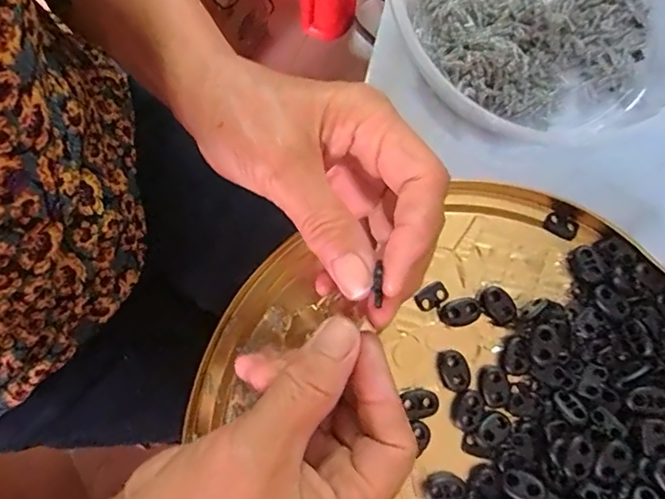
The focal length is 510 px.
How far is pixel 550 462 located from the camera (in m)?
0.27

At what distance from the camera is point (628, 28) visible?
329 mm

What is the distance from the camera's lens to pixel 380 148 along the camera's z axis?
0.659ft

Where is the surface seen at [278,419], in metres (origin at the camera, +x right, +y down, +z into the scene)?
(-0.020, 0.061, 0.181)

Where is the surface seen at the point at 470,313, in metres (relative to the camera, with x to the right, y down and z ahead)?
(0.077, 0.036, 0.293)

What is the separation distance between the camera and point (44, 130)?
247 mm

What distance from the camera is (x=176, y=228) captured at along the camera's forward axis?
1.613 ft

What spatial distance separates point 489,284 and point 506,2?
0.17 m

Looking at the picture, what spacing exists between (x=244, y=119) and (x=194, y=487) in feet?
0.46

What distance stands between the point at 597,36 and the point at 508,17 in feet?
0.20

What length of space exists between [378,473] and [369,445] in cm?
1.1

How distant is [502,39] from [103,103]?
27.7 centimetres

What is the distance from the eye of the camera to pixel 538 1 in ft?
0.98

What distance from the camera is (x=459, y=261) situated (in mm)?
302

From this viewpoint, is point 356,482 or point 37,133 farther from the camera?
point 37,133

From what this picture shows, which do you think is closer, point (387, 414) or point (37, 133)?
point (387, 414)

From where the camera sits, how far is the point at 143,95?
46.7cm

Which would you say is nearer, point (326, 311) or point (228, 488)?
point (228, 488)

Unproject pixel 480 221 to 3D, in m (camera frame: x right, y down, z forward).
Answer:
(0.086, -0.017, 0.305)

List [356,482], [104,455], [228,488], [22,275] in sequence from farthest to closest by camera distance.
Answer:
[104,455]
[22,275]
[356,482]
[228,488]

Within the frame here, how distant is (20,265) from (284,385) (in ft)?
0.60

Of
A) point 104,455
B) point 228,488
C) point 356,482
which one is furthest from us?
point 104,455

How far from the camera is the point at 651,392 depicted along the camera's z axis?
0.28 meters
